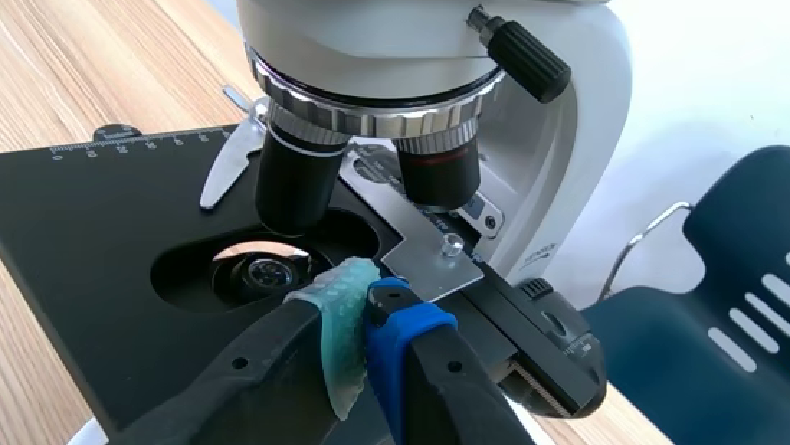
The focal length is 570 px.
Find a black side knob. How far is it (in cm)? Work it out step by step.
Position in the image: (512, 45)
Edges: (470, 12), (561, 90)
Apparent size = √((561 − 470)² + (90 − 12)²) = 120 px
True size ≈ 2.6 cm
Depth = focal length × true size / apparent size = 570 × 2.6 / 120 = 12.3 cm
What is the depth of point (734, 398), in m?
1.02
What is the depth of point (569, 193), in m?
0.23
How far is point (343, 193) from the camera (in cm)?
21.5
